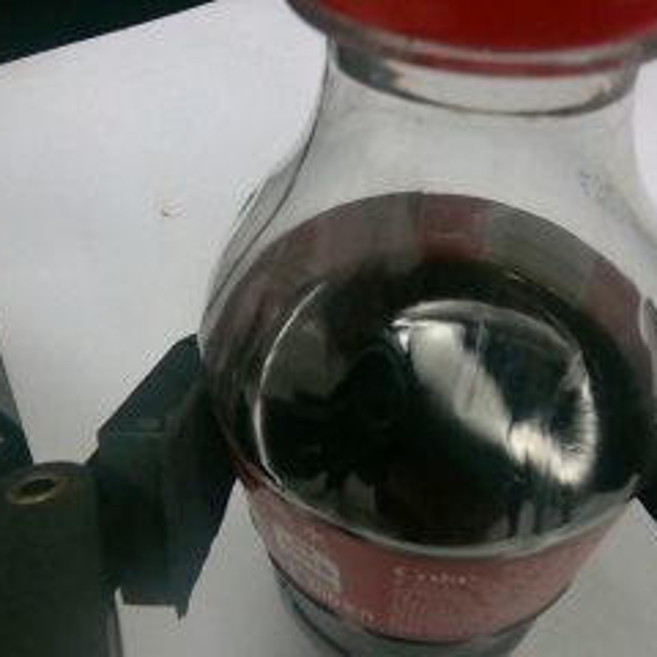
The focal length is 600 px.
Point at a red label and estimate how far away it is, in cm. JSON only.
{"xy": [425, 598], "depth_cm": 7.7}
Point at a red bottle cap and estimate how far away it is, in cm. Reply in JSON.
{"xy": [502, 31], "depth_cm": 4.7}
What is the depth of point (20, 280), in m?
0.252
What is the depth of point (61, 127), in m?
0.321
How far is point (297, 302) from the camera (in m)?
0.072
